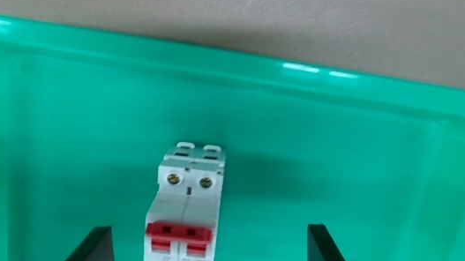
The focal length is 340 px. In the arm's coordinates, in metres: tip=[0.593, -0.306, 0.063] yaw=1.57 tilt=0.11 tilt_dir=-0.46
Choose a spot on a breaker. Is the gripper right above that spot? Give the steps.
Breaker: pixel (183, 218)
Spot straight below the gripper: (210, 230)
Offset right in the image ≈ -0.013 m
Offset up in the image ≈ 0.003 m
Image right, in the arm's axes = (cos(yaw), sin(yaw)) = (cos(1.57), sin(1.57)) = (0.001, 1.000)
Image up, in the arm's axes = (-sin(yaw), cos(yaw)) = (-1.000, 0.001)
Move = offset right × image right + offset up × image up = -0.013 × (0.001, 1.000) + 0.003 × (-1.000, 0.001) = (-0.003, -0.013) m
New position = tip + move = (0.593, -0.306) + (-0.003, -0.013) = (0.590, -0.319) m
Length of the move = √((-0.003)² + (-0.013)²) = 0.013 m
Lined up (within 0.02 m)? 0.013 < 0.02, so yes
